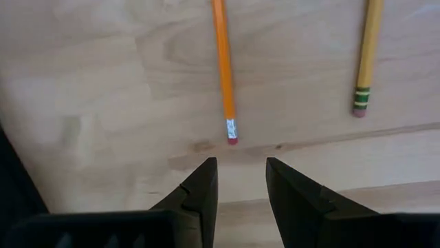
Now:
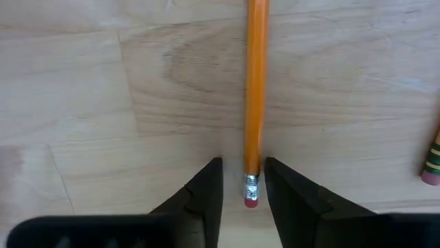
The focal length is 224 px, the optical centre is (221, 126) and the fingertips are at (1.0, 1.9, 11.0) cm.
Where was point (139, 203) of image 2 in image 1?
[158, 148]
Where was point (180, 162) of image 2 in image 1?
[183, 114]
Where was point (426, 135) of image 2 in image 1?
[350, 81]
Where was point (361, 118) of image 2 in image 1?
[302, 74]
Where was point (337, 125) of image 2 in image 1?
[286, 80]
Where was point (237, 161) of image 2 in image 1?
[220, 112]
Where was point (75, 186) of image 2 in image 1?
[115, 137]
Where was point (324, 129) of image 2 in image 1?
[277, 84]
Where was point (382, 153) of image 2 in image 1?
[321, 98]
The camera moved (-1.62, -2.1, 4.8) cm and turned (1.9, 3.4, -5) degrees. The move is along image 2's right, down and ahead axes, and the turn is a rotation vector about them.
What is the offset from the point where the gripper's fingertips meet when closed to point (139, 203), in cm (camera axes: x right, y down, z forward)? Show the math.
Same point in image 1: (158, 148)
Lens distortion: small
Corrected for the turn = (158, 148) rotated by (-1.9, -3.4, 5) degrees = (141, 150)
Shift in y = 150 - 203 = -53 px
Pixels from centre = 150 - 126 = 24 px
Depth = (focal length * move down - pixels from centre * move ahead) / shift = (224 * (-2.1) - 24 * 4.8) / (-53) = (-470.4 - 115.2) / (-53) = -585.6 / (-53) = 11.0 cm
Right of the camera = (x - centre x) * depth / focal length = (139 - 221) * 11.0 / 224 = -4.0 cm
Down from the camera = (y - centre y) * depth / focal length = (203 - 126) * 11.0 / 224 = 3.8 cm
From the fingertips = (right, down, depth) - fingertips = (-4.0, 3.8, 11.0) - (1.0, 1.9, 11.0) = (-5.0, 1.9, 0.0) cm
Would closing now pinch that exact spot? no
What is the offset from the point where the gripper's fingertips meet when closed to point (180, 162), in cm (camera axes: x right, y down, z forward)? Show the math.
Same point in image 1: (183, 114)
Lens distortion: small
Corrected for the turn = (183, 114) rotated by (-1.9, -3.4, 5) degrees = (170, 117)
Shift in y = 117 - 162 = -45 px
Pixels from centre = 117 - 126 = -9 px
Depth = (focal length * move down - pixels from centre * move ahead) / shift = (224 * (-2.1) - (-9) * 4.8) / (-45) = (-470.4 - (-43.2)) / (-45) = -427.2 / (-45) = 9.5 cm
Right of the camera = (x - centre x) * depth / focal length = (180 - 221) * 9.5 / 224 = -1.7 cm
Down from the camera = (y - centre y) * depth / focal length = (162 - 126) * 9.5 / 224 = 1.5 cm
From the fingertips = (right, down, depth) - fingertips = (-1.7, 1.5, 9.5) - (1.0, 1.9, 11.0) = (-2.7, -0.4, -1.5) cm
Would closing now pinch that exact spot? maybe
